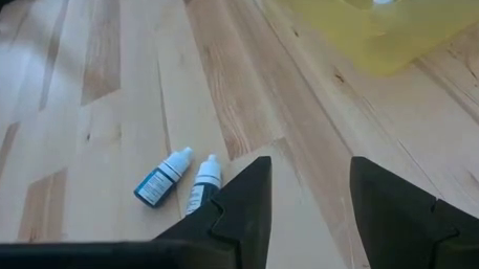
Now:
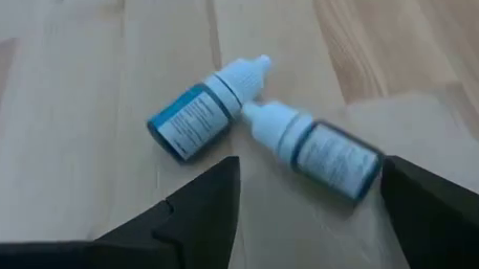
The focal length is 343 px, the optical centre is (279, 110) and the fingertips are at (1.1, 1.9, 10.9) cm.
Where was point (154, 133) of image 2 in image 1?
[137, 195]
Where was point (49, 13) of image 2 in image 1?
[82, 149]
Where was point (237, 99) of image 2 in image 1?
[175, 172]
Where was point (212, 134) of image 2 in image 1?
[164, 191]
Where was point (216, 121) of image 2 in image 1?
[165, 184]
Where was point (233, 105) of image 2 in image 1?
[173, 175]
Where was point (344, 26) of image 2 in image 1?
[231, 120]
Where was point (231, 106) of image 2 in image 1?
[172, 175]
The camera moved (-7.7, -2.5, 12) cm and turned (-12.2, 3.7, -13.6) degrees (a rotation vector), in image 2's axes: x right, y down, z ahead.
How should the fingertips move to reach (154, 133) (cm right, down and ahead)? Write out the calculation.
In image 1: (137, 195)
Lens distortion: small
Without the rotation = (137, 195) rotated by (12.2, -3.7, 13.6) degrees = (106, 84)
Disparity in y = 84 − 133 = -49 px
Pixels from centre = 84 − 110 = -26 px
Depth = (focal length × move down − pixels from centre × move ahead) ÷ disparity = (343 × (-2.5) − (-26) × 12) ÷ (-49) = (-857.5 − (-312)) ÷ (-49) = -545.5 ÷ (-49) = 11.1 cm
Right of the camera = (x − centre x) × depth ÷ focal length = (154 − 279) × 11.1 ÷ 343 = -4.0 cm
Down from the camera = (y − centre y) × depth ÷ focal length = (133 − 110) × 11.1 ÷ 343 = 0.7 cm
Offset = (right, down, depth) − fingertips = (-4.0, 0.7, 11.1) − (1.1, 1.9, 10.9) = (-5.1, -1.2, 0.2) cm
Is that point where the fingertips would close? no
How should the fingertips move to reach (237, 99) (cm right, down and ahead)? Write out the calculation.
In image 1: (175, 172)
Lens distortion: small
Without the rotation = (175, 172) rotated by (12.2, -3.7, 13.6) degrees = (148, 70)
Disparity in x = 148 − 237 = -89 px
Pixels from centre = 148 − 279 = -131 px
Depth = (focal length × move right − pixels from centre × move ahead) ÷ disparity = (343 × (-7.7) − (-131) × 12) ÷ (-89) = (-2641.1 − (-1572)) ÷ (-89) = -1069.1 ÷ (-89) = 12.0 cm
Right of the camera = (x − centre x) × depth ÷ focal length = (237 − 279) × 12.0 ÷ 343 = -1.5 cm
Down from the camera = (y − centre y) × depth ÷ focal length = (99 − 110) × 12.0 ÷ 343 = -0.4 cm
Offset = (right, down, depth) − fingertips = (-1.5, -0.4, 12.0) − (1.1, 1.9, 10.9) = (-2.6, -2.3, 1.1) cm
Is that point where the fingertips would close? no
